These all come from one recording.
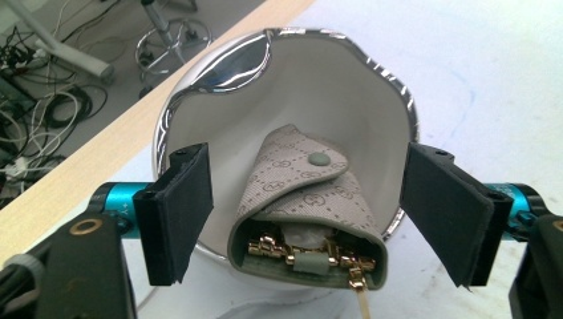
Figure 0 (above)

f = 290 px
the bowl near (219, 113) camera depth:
6.3 in
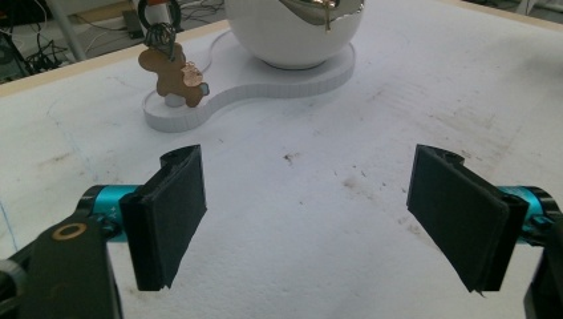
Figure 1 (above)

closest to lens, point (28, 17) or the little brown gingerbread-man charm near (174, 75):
The little brown gingerbread-man charm near (174, 75)
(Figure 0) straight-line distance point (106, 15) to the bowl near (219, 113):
66.8 in
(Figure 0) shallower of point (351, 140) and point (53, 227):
Point (351, 140)
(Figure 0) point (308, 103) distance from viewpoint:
7.0 in
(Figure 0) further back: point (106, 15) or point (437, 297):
Point (106, 15)
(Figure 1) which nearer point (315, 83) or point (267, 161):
Point (267, 161)
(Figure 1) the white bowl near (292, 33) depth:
9.7 in
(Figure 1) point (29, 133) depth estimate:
9.4 in
